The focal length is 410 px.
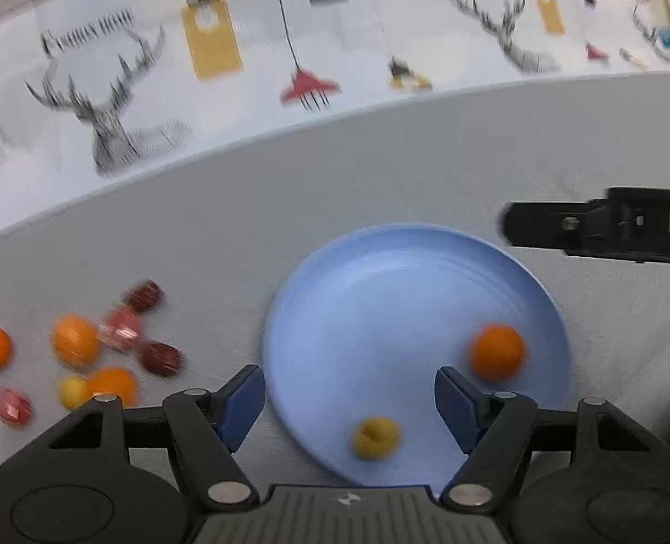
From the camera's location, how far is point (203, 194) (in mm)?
384

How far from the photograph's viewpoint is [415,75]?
20.49 inches

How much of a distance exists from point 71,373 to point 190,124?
1.046 ft

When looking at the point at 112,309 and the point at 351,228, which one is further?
the point at 351,228

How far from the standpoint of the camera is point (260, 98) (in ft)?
1.554

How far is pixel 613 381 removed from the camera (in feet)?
0.803

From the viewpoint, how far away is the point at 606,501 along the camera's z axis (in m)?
0.048

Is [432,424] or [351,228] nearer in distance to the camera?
[432,424]

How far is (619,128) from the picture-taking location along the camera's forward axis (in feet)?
1.535

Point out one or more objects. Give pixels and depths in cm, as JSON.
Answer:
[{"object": "blue plate", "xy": [364, 281], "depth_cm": 30.6}, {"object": "small yellow-green fruit", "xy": [375, 436], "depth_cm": 22.2}, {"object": "orange mandarin", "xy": [496, 353], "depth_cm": 24.0}, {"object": "grey cloth", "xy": [419, 166], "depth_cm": 40.3}]

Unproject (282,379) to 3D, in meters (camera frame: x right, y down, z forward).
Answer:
(-0.033, 0.065, 0.244)

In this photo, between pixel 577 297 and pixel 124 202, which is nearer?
pixel 577 297

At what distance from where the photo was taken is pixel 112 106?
0.432 meters

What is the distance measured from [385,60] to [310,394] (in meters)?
0.470

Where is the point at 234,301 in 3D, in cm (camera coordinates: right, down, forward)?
(-7.7, 2.2, 30.6)

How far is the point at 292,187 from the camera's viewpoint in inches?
15.21

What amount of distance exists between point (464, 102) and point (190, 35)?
1.215 ft

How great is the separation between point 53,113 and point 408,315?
19.57 inches
